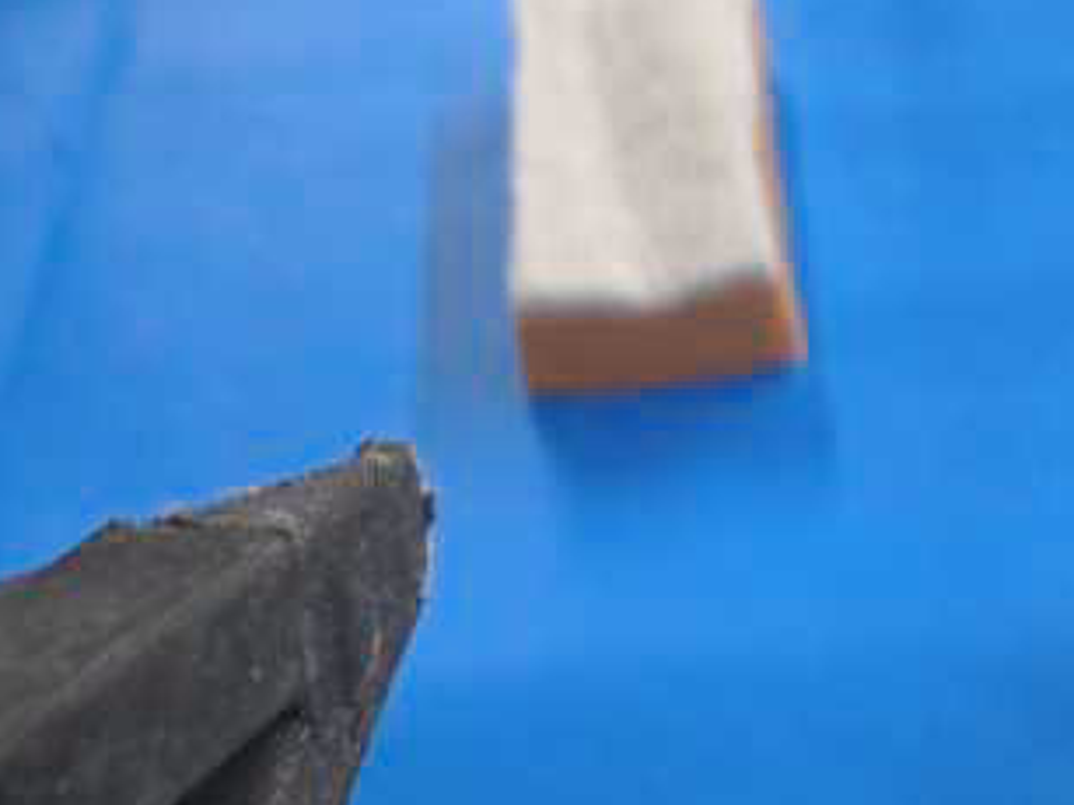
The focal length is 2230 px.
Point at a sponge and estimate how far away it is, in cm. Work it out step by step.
Pixel: (648, 194)
Opposite edges: (512, 187), (776, 154)
Span in the image = √((776 - 512)² + (187 - 154)²) = 266 px
Actual span ≈ 5.6 cm
Depth = focal length · actual span / span in the image = 2230 · 5.6 / 266 = 46.9 cm
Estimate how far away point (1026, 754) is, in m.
0.393
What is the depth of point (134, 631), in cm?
11.6
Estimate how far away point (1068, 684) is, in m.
0.402
